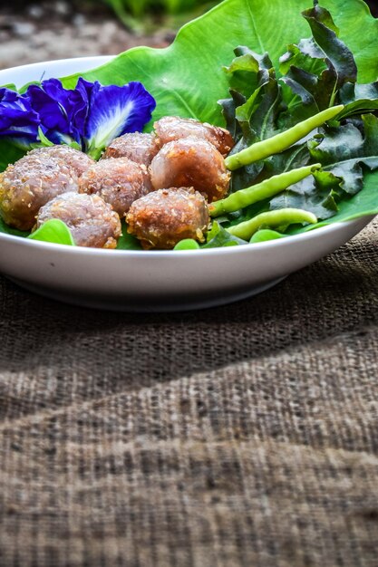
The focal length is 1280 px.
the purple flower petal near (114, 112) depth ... 584 millimeters
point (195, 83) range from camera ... 616 millimeters
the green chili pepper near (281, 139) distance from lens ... 547 millimeters
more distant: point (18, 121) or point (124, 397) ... Point (18, 121)
